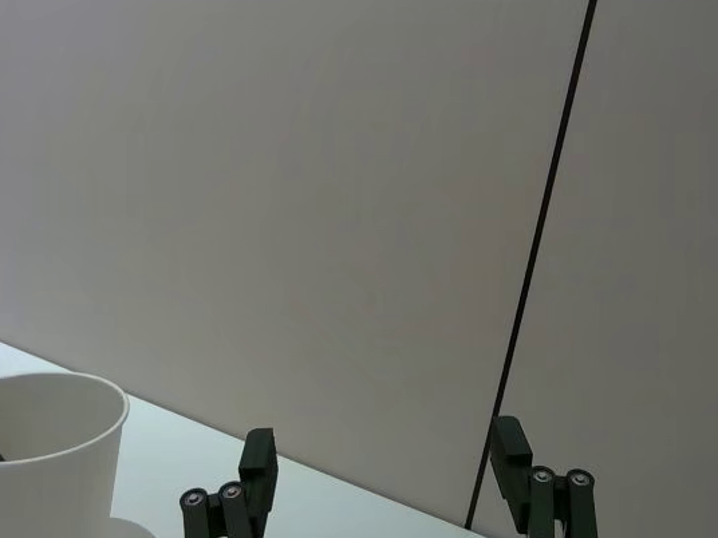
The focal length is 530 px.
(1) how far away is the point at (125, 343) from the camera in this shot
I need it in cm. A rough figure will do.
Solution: Roughly 51 cm.
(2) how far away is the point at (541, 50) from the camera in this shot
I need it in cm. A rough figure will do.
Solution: Roughly 31 cm.
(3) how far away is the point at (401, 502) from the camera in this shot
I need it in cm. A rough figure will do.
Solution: Roughly 42 cm.
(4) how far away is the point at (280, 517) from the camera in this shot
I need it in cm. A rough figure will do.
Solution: Roughly 39 cm.
